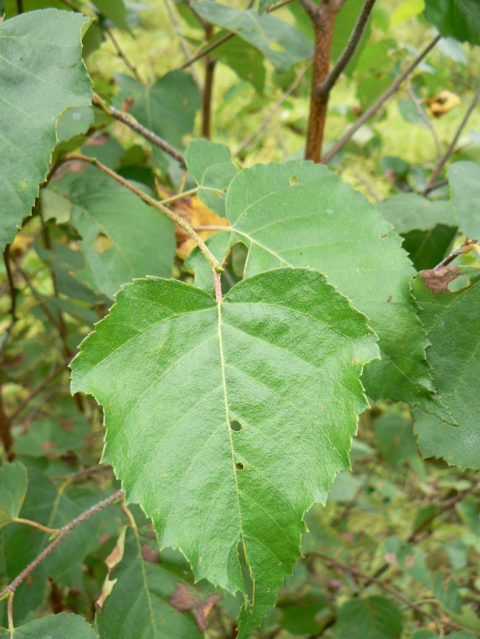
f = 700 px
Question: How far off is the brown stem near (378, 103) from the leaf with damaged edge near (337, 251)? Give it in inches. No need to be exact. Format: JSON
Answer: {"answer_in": 4}

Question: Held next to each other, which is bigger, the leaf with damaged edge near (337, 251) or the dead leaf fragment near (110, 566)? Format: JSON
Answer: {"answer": "leaf with damaged edge"}

